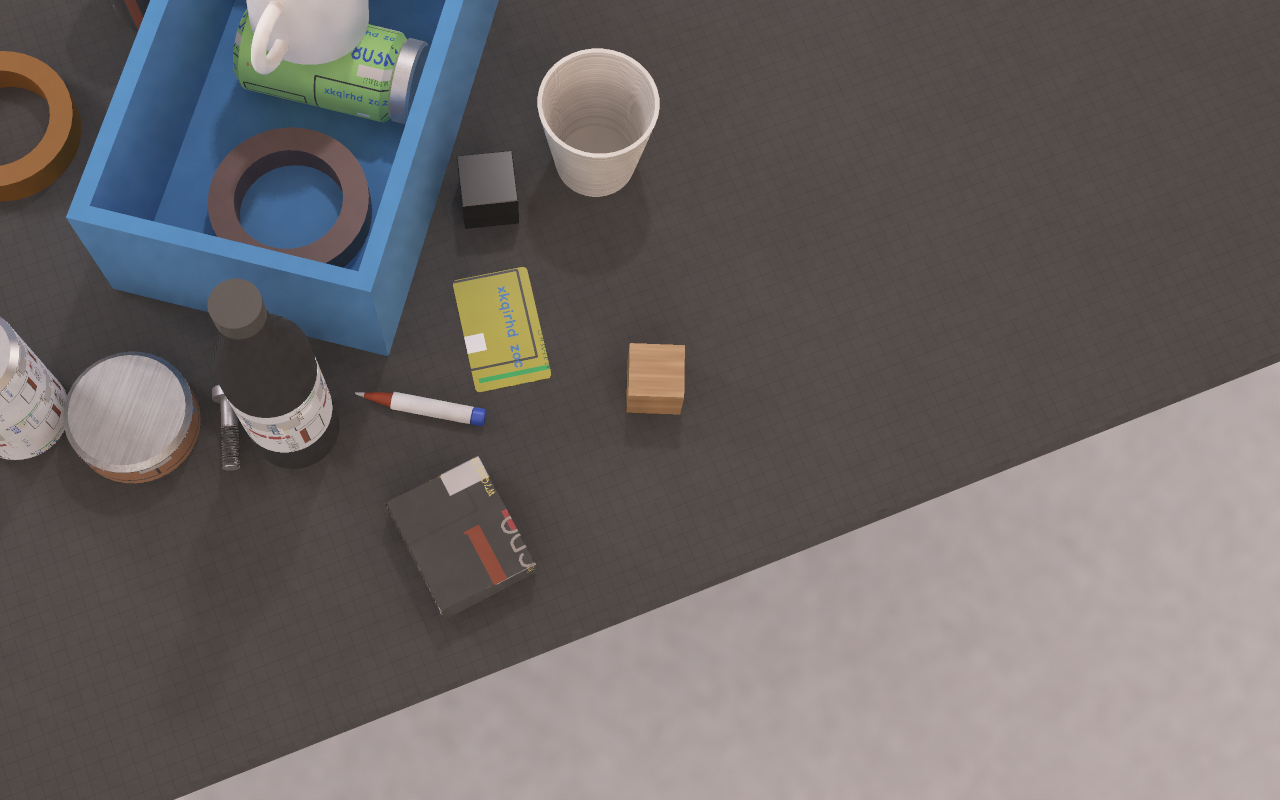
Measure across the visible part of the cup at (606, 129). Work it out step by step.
Physical size: about 9.9 cm
Endpoints: (581, 50), (624, 184)
Size in pixels = sqrt((624 - 581)^2 + (184 - 50)^2) = 141 px
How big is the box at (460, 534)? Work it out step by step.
Physical size: about 8.7 cm
Endpoints: (432, 479), (491, 594)
Size in pixels = sqrt((491 - 432)^2 + (594 - 479)^2) = 129 px
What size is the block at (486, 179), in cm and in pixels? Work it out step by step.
Physical size: about 5.2 cm
Endpoints: (484, 153), (492, 225)
Size in pixels = sqrt((492 - 484)^2 + (225 - 153)^2) = 72 px
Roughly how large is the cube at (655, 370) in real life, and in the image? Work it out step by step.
Physical size: about 4.8 cm
Endpoints: (654, 413), (656, 344)
Size in pixels = sqrt((656 - 654)^2 + (413 - 344)^2) = 69 px
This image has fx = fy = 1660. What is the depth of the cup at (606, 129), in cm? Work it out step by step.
Distance = focal length * physical size / size in pixels = 1660 * 9.9 / 141 = 116.6 cm
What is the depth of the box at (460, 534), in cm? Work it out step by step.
Distance = focal length * physical size / size in pixels = 1660 * 8.7 / 129 = 112.0 cm
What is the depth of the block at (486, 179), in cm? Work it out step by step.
Distance = focal length * physical size / size in pixels = 1660 * 5.2 / 72 = 119.9 cm
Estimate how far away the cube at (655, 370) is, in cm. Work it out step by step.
Distance = focal length * physical size / size in pixels = 1660 * 4.8 / 69 = 115.5 cm
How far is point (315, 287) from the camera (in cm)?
106.4
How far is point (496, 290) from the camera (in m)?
1.180
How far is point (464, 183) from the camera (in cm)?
116.3
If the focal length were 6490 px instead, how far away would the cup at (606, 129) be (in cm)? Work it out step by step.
Distance = focal length * physical size / size in pixels = 6490 * 9.9 / 141 = 455.7 cm
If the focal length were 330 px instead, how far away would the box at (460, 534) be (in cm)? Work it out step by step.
Distance = focal length * physical size / size in pixels = 330 * 8.7 / 129 = 22.3 cm
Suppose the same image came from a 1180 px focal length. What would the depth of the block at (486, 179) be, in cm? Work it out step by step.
Distance = focal length * physical size / size in pixels = 1180 * 5.2 / 72 = 85.2 cm
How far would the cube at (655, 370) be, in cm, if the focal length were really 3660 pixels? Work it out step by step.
Distance = focal length * physical size / size in pixels = 3660 * 4.8 / 69 = 254.6 cm
